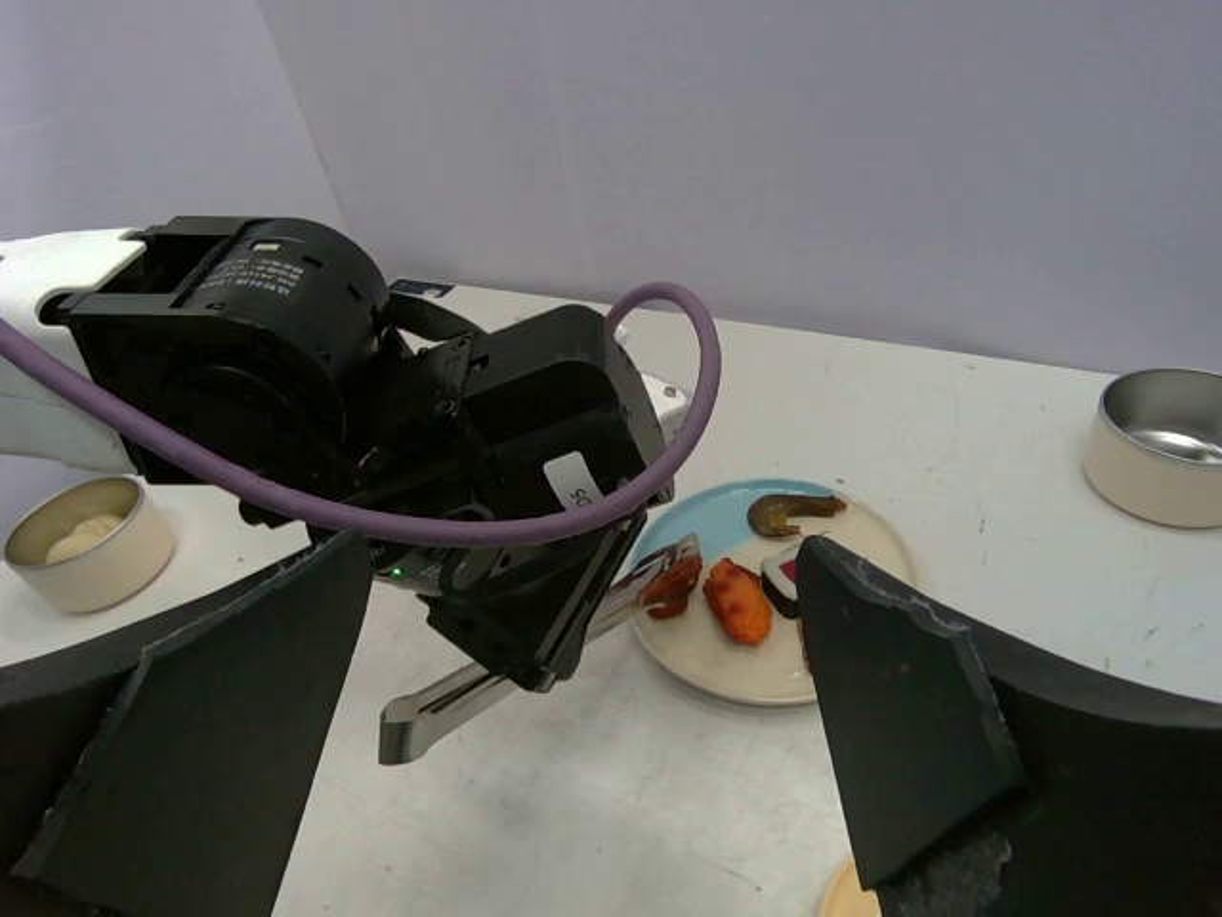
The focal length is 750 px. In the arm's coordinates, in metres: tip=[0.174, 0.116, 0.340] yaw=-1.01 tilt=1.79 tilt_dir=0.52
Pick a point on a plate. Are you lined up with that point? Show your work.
Plate: pixel (764, 681)
Where the gripper would land if it went straight down: below the image
Offset right in the image ≈ 0.052 m
Offset up in the image ≈ 0.190 m
Image right, in the arm's axes = (cos(yaw), sin(yaw)) = (cos(-1.01), sin(-1.01)) = (0.532, -0.847)
Image up, in the arm's axes = (-sin(yaw), cos(yaw)) = (0.847, 0.532)
Move = offset right · image right + offset up · image up = 0.052 · (0.532, -0.847) + 0.190 · (0.847, 0.532) = (0.189, 0.057) m
New position = tip + move = (0.174, 0.116) + (0.189, 0.057) = (0.363, 0.173) m
Length of the move = √(0.189² + 0.057²) = 0.197 m
Lined up (within 0.02 m)? 0.197 ≥ 0.02, so no
